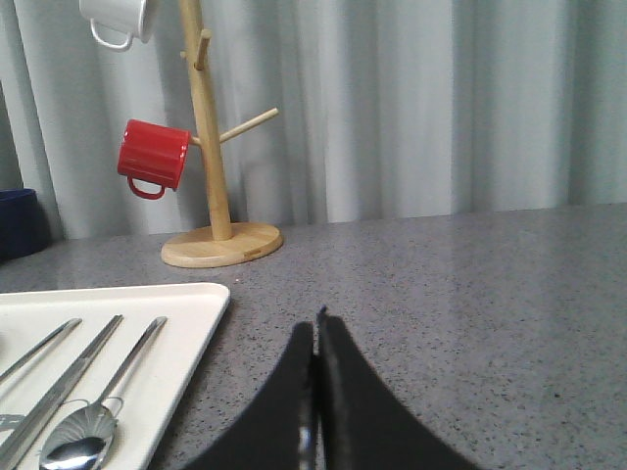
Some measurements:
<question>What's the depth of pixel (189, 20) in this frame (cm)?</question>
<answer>52.5 centimeters.</answer>
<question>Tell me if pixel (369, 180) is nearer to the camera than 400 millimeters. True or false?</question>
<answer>False.</answer>
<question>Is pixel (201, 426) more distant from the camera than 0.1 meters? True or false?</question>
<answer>True.</answer>
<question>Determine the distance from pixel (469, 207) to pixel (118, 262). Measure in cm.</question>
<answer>47.2 centimeters.</answer>
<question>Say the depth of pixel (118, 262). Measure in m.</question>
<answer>0.579 meters.</answer>
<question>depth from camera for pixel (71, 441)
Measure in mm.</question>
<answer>263 millimeters.</answer>
